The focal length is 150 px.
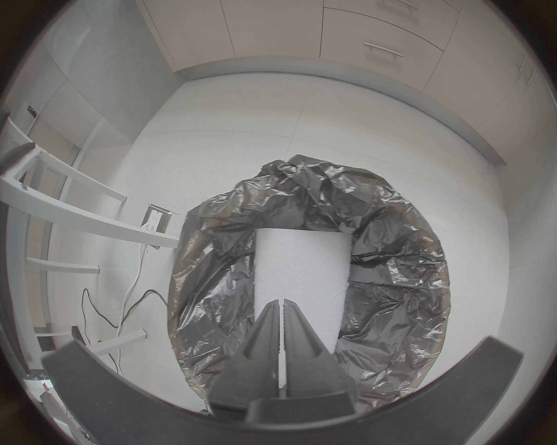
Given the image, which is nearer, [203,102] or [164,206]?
[164,206]

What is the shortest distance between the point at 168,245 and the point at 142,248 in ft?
0.54

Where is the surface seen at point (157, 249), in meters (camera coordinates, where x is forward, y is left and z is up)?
(0.360, 0.352, -0.079)

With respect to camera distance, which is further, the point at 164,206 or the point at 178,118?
the point at 178,118

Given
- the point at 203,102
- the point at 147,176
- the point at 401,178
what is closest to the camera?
the point at 401,178

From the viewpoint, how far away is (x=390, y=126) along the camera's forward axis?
41.8 centimetres

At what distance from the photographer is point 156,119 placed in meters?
0.53

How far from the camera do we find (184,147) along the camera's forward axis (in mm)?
451

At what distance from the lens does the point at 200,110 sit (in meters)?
0.50

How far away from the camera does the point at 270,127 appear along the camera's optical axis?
1.436 feet

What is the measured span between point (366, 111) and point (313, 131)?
262mm

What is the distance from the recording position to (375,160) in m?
0.38

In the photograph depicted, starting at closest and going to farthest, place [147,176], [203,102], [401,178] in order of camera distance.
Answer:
[401,178] < [147,176] < [203,102]

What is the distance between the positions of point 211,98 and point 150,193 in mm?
493

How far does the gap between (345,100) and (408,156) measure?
0.32 meters

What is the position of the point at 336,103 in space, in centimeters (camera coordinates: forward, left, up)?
(45.5, -21.9, 44.8)

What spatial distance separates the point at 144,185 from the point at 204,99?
46.4 centimetres

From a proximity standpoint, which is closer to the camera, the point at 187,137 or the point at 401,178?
the point at 401,178

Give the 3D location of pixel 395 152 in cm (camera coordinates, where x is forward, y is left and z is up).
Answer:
(38.7, -38.4, 22.8)

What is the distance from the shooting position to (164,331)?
29.9 centimetres

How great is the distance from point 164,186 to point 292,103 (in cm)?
53.8

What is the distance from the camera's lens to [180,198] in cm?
39.8

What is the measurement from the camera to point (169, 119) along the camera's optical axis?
0.52 meters
